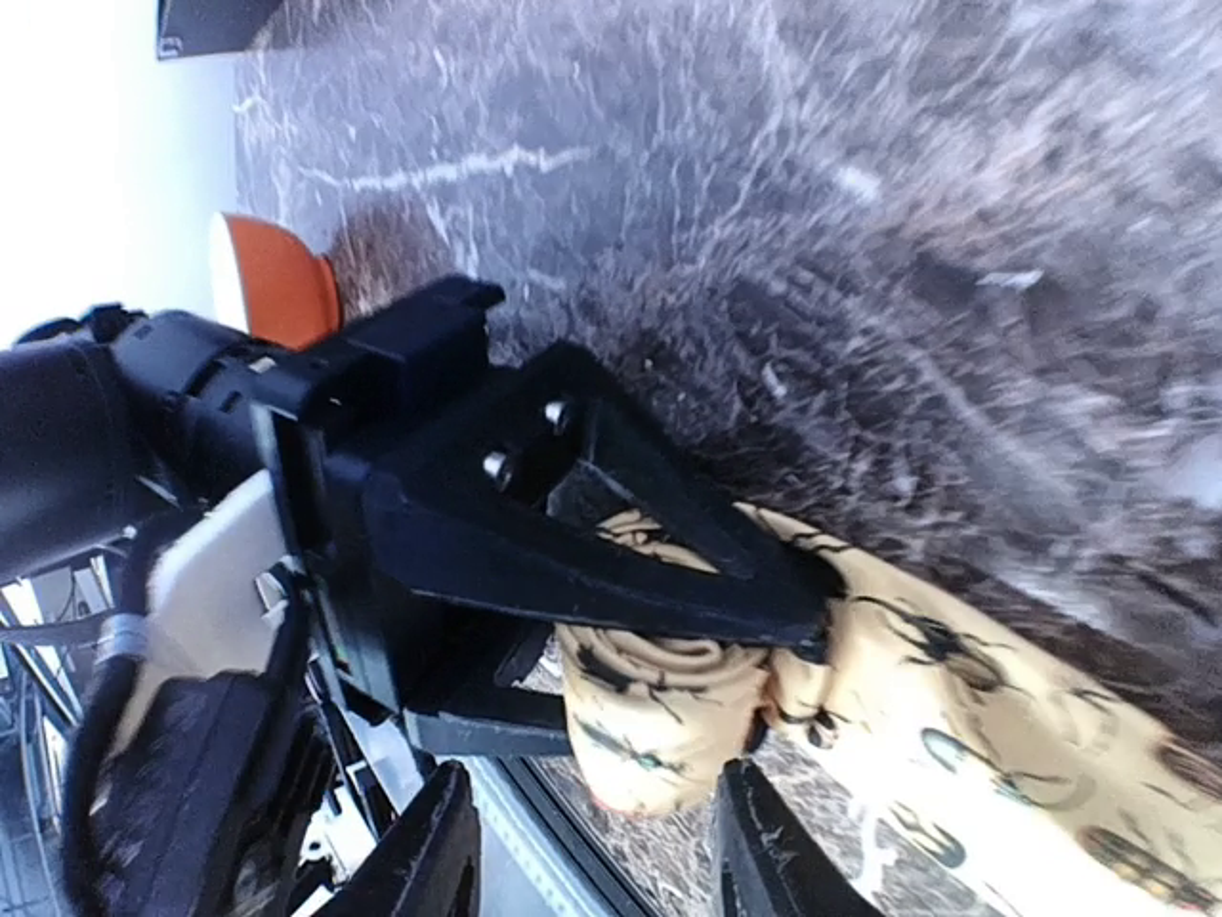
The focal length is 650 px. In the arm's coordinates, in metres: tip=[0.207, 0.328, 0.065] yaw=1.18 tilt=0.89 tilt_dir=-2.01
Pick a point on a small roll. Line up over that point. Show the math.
Small roll: at (659, 736)
Spot straight below the gripper: (777, 667)
Error right in the image ≈ -0.005 m
Error up in the image ≈ -0.004 m
Image right, in the arm's axes = (cos(yaw), sin(yaw)) = (cos(1.18), sin(1.18)) = (0.381, 0.925)
Image up, in the arm's axes = (-sin(yaw), cos(yaw)) = (-0.925, 0.381)
Move = error right × image right + error up × image up = -0.005 × (0.381, 0.925) + (-0.004) × (-0.925, 0.381) = (0.002, -0.006) m
Goal = tip + move = (0.207, 0.328) + (0.002, -0.006) = (0.209, 0.322) m
Length of the move = √(0.002² + (-0.006)²) = 0.006 m
Lined up to begin with (within 0.02 m)? 0.006 < 0.02, so yes
